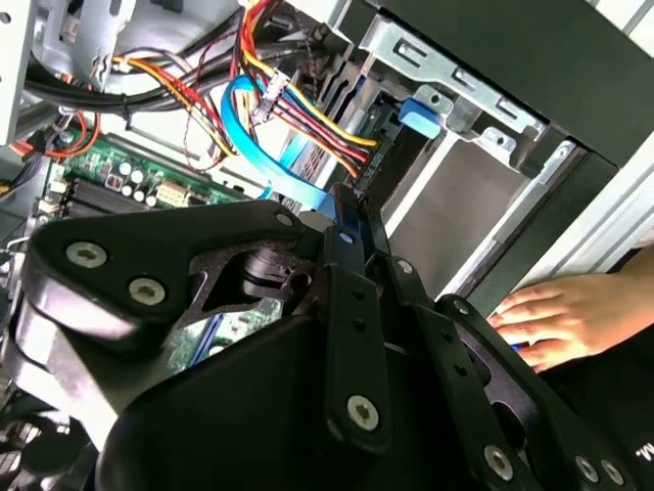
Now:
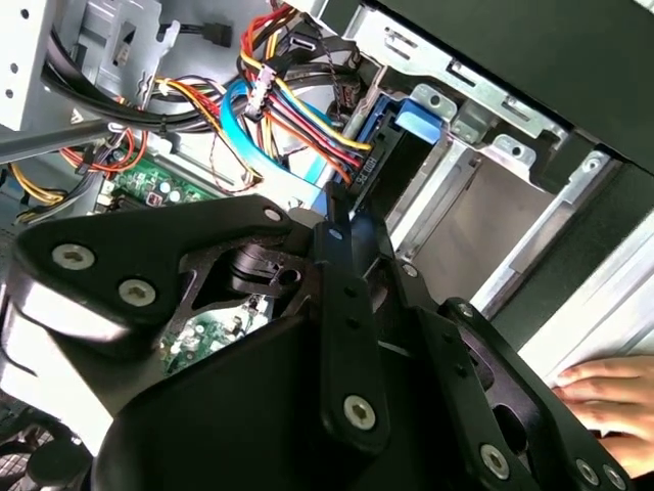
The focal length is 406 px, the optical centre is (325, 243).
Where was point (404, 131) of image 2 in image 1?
[403, 126]
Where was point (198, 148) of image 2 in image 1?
[154, 122]
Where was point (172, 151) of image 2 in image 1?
[126, 128]
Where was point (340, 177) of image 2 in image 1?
[346, 171]
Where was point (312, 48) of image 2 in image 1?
[289, 27]
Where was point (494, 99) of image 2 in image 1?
[489, 101]
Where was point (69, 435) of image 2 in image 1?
[54, 425]
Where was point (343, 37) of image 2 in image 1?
[359, 46]
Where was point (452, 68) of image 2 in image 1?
[456, 74]
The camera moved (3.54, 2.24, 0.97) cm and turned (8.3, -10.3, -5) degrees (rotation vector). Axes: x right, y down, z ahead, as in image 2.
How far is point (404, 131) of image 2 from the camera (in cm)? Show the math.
Match in image 1: (403, 126)
Lens distortion: small
Without the rotation = (403, 126) rotated by (-8.3, 10.3, 5) degrees = (486, 194)
Disparity in x = 486 − 404 = 82 px
Pixels from centre = 486 − 325 = 161 px
Depth = (focal length × move right − pixels from centre × move ahead) / disparity = (406 × 3.54 − 161 × 0.97) / 82 = (1437.24 − 156.17) / 82 = 1281.07 / 82 = 15.6 cm
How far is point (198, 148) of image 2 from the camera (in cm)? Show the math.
Match in image 1: (154, 122)
Lens distortion: small
Without the rotation = (154, 122) rotated by (-8.3, 10.3, 5) degrees = (246, 178)
Disparity in x = 246 − 198 = 48 px
Pixels from centre = 246 − 325 = -79 px
Depth = (focal length × move right − pixels from centre × move ahead) / disparity = (406 × 3.54 − (-79) × 0.97) / 48 = (1437.24 − (-76.63)) / 48 = 1513.87 / 48 = 31.5 cm
